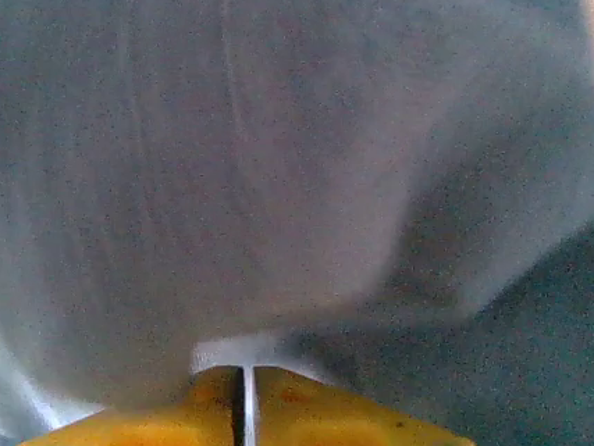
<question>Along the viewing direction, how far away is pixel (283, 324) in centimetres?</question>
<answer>Maybe 12.0 cm.</answer>
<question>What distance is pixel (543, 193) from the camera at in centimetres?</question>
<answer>Roughly 10.0 cm.</answer>
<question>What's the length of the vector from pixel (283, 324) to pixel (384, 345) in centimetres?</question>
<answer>It's about 2.2 cm.</answer>
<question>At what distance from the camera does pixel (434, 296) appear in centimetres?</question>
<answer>It's roughly 11.3 cm from the lens.</answer>
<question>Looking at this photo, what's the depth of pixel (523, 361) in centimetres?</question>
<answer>Roughly 10.9 cm.</answer>
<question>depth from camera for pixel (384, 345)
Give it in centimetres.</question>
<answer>About 11.9 cm.</answer>
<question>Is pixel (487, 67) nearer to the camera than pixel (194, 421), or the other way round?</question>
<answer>Pixel (194, 421), I think.</answer>
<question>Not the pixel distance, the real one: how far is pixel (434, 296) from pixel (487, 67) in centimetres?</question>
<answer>Around 4.5 cm.</answer>
